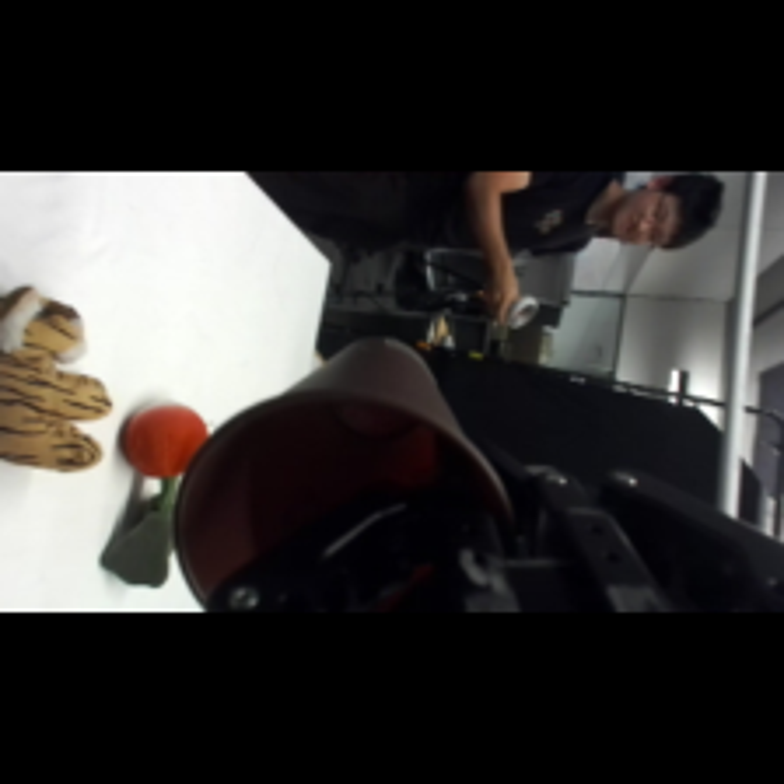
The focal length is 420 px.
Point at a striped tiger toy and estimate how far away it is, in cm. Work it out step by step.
Location: (40, 404)
Edges: (55, 467), (56, 302)
Apparent size = sqrt((56 - 55)^2 + (467 - 302)^2) = 165 px
Actual size: about 12.2 cm
Depth = focal length * actual size / apparent size = 420 * 12.2 / 165 = 31.1 cm
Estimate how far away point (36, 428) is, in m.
0.302
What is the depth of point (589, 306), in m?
3.924
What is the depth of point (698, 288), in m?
3.662
